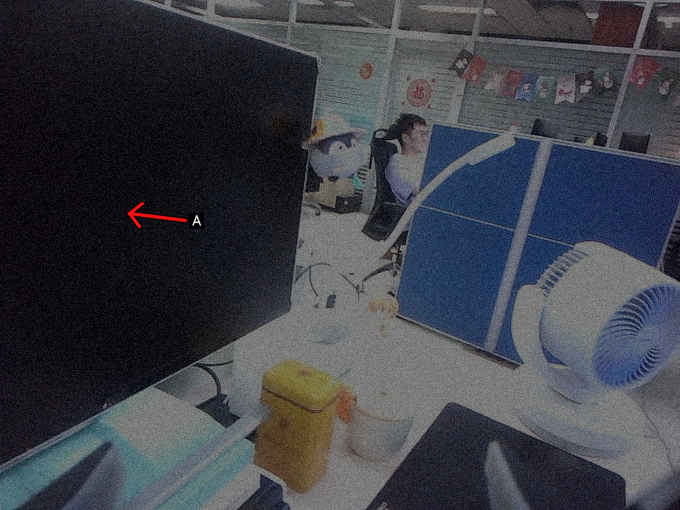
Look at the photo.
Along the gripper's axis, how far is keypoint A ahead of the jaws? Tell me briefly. Something like 27.5cm.
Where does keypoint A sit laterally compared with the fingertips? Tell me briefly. I'd say 16.2cm left.
